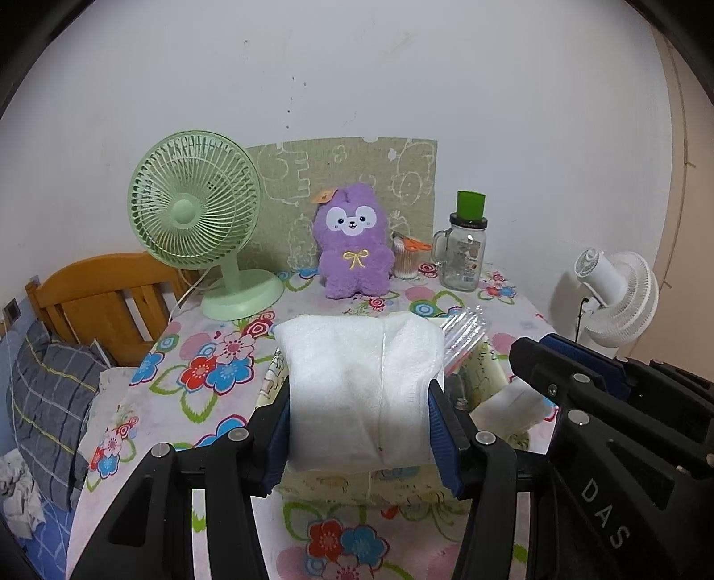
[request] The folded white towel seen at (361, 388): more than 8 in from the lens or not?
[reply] no
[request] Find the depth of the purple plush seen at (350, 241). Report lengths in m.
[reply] 0.461 m.
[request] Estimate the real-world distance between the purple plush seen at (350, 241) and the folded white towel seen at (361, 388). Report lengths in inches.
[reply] Roughly 15.3 in in a straight line.
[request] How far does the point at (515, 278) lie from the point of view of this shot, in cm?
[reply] The depth is 66.2 cm.
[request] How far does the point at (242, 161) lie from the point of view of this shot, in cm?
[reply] It's about 30.1 cm away.
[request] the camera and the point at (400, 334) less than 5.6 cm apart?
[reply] no
